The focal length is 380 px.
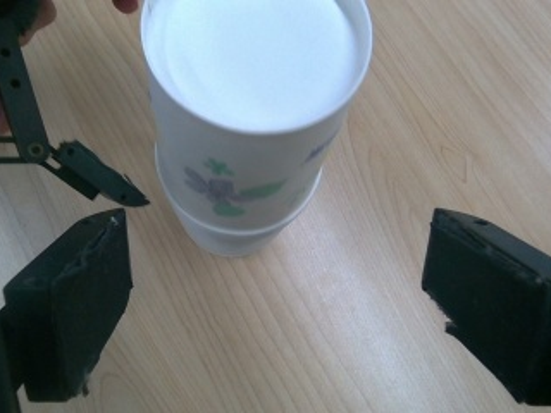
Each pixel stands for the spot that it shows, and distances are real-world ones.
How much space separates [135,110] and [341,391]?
23.9 centimetres

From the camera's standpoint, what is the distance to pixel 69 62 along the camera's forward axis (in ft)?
0.88

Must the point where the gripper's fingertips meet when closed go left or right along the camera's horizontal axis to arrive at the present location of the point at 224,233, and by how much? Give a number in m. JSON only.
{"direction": "left", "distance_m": 0.021}

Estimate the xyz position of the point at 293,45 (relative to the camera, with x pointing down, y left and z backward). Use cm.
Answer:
(-4.1, -0.4, -9.6)

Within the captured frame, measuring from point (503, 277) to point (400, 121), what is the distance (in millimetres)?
237

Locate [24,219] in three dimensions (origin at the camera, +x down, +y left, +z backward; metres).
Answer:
(0.009, 0.170, -0.240)

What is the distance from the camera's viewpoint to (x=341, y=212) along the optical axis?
0.27 meters

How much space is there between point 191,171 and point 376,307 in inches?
7.47

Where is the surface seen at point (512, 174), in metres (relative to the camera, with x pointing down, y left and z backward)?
(-0.024, -0.176, -0.294)

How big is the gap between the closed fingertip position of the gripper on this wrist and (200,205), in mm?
34

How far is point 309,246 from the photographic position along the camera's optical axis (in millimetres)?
261

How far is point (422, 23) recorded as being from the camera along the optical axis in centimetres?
31.4

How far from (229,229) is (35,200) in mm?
174

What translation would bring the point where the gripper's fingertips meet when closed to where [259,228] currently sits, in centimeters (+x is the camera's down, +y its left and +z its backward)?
(0.2, 0.6, -3.9)

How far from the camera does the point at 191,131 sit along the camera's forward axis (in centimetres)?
9.3

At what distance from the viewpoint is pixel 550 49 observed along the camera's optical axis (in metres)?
0.32

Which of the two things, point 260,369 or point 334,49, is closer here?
point 334,49

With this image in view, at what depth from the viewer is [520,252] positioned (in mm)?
76

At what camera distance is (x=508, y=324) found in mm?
73

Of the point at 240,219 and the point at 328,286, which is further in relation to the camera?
the point at 328,286

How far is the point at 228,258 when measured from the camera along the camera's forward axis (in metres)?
0.25

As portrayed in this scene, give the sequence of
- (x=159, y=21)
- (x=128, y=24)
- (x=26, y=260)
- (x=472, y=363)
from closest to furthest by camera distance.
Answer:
(x=159, y=21) < (x=26, y=260) < (x=472, y=363) < (x=128, y=24)

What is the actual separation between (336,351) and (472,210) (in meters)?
0.14

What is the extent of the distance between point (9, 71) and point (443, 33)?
0.31 meters

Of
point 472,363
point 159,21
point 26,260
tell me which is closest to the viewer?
point 159,21

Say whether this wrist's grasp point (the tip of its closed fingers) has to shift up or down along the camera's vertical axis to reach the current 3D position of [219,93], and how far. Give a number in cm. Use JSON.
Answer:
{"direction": "up", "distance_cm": 3.4}

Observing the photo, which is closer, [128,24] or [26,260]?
[26,260]
